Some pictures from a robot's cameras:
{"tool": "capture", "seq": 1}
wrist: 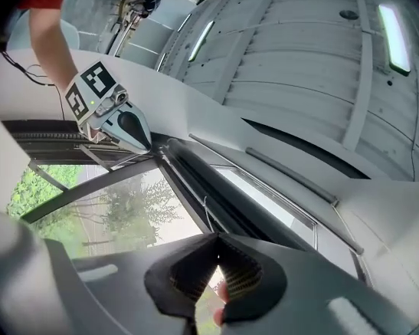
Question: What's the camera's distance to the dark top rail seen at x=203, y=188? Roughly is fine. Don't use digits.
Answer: twenty-eight centimetres

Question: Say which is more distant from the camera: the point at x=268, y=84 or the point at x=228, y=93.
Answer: the point at x=228, y=93

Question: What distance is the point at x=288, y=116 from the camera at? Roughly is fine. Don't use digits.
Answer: one hundred one centimetres

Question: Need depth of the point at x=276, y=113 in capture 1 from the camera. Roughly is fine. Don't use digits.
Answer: one hundred eleven centimetres

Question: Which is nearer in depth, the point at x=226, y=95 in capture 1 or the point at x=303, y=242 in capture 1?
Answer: the point at x=303, y=242 in capture 1

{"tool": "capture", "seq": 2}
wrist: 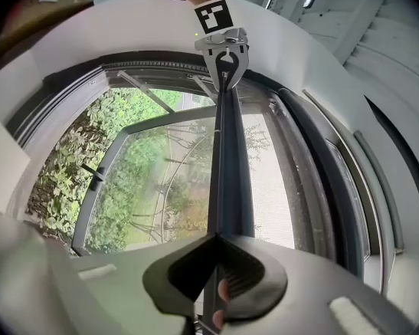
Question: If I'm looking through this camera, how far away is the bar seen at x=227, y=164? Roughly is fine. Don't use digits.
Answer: thirteen centimetres

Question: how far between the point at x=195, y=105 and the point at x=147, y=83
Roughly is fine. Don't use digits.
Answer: twenty-four centimetres

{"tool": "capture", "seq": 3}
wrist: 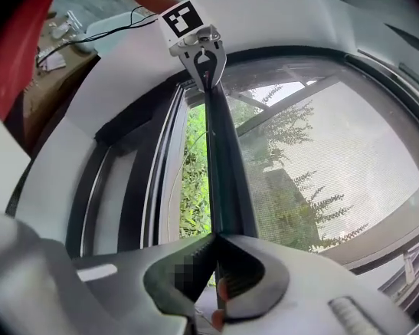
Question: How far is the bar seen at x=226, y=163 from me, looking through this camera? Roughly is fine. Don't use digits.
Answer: thirteen centimetres

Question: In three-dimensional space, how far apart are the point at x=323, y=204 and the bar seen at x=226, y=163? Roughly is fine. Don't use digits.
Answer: thirty-seven centimetres

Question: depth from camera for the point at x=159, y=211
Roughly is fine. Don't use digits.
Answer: sixteen centimetres

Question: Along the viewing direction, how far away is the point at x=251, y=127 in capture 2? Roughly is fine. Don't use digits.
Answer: forty-three centimetres

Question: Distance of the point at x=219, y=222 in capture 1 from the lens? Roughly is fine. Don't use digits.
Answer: twenty-one centimetres

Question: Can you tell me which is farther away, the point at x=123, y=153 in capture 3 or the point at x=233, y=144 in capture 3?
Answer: the point at x=123, y=153 in capture 3

